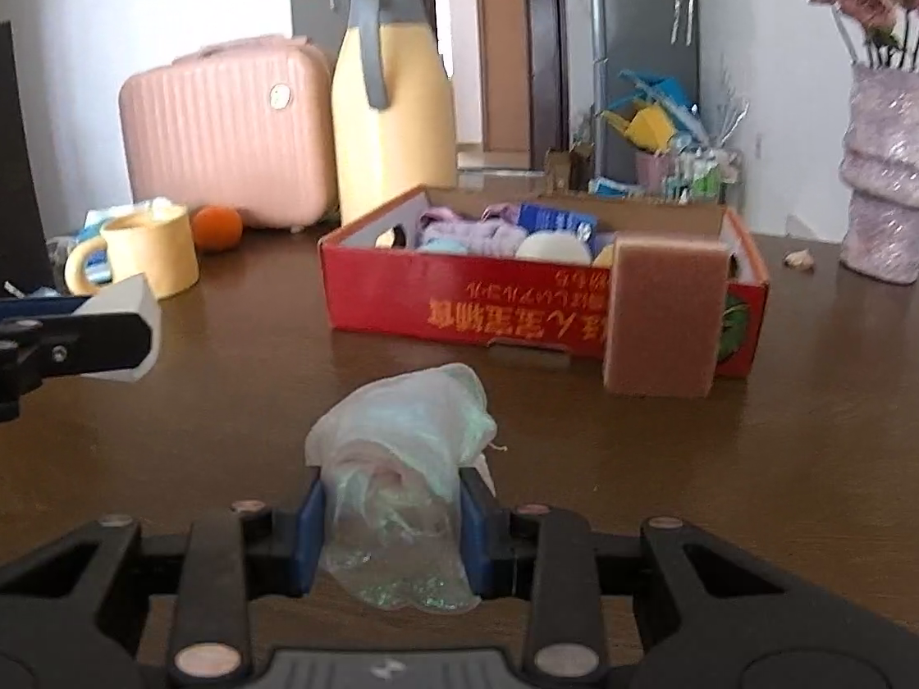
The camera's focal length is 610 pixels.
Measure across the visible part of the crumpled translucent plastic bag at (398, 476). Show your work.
True size ≈ 5.6 cm
Opposite edges: (393, 610), (403, 373)
Apparent size = √((403 − 393)² + (610 − 373)²) = 237 px
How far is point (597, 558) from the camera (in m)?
0.085
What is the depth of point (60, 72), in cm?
311.7
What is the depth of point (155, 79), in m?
0.692
